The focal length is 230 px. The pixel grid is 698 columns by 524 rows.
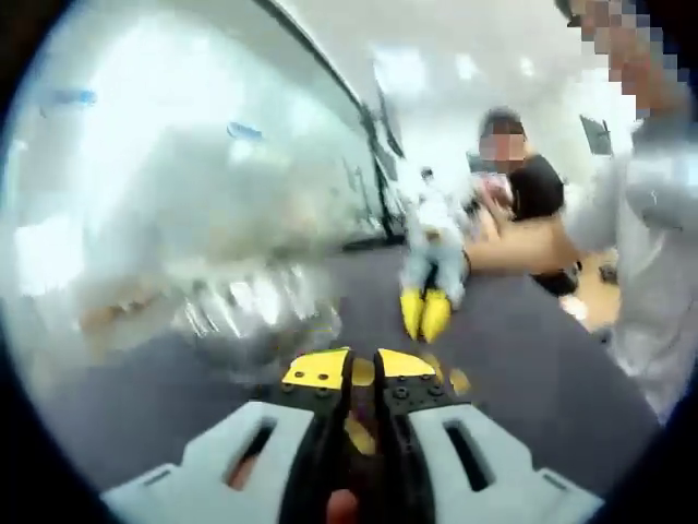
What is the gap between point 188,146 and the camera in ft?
1.595

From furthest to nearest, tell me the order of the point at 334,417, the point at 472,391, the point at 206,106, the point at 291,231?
the point at 291,231
the point at 206,106
the point at 472,391
the point at 334,417

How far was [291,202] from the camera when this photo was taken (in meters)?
1.046

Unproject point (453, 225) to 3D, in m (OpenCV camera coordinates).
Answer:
(0.135, -0.040, 0.299)

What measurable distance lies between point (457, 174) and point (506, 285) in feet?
11.204

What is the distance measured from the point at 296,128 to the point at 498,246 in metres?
1.125

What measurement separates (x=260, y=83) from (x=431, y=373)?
116.0 centimetres

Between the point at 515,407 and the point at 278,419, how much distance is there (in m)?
0.178

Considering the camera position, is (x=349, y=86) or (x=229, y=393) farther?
(x=349, y=86)

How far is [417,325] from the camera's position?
26.5cm

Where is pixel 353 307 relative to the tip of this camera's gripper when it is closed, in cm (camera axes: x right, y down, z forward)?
(-0.1, 4.4, 28.1)

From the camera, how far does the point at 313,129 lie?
1277 mm

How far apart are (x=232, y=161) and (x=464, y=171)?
340.8 centimetres

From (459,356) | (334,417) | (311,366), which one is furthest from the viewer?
(459,356)

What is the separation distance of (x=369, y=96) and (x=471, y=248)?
2.717 metres

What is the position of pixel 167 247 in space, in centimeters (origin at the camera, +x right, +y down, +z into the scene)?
(-48.9, -1.9, 45.0)

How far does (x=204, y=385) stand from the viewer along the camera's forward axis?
201 millimetres

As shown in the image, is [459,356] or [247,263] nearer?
[459,356]

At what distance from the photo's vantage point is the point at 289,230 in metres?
1.028

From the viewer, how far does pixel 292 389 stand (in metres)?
0.072

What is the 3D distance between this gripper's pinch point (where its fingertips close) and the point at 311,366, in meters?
0.038

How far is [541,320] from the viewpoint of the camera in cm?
21.3

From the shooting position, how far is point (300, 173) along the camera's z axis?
1.124 metres

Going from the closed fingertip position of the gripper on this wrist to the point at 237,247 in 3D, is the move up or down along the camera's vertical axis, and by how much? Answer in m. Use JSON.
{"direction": "up", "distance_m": 0.075}

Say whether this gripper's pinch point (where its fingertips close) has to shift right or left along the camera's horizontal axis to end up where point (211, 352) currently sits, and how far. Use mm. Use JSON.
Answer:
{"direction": "left", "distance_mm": 112}

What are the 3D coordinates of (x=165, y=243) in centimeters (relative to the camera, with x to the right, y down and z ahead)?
(-49.2, -2.7, 44.4)

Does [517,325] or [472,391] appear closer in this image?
[472,391]
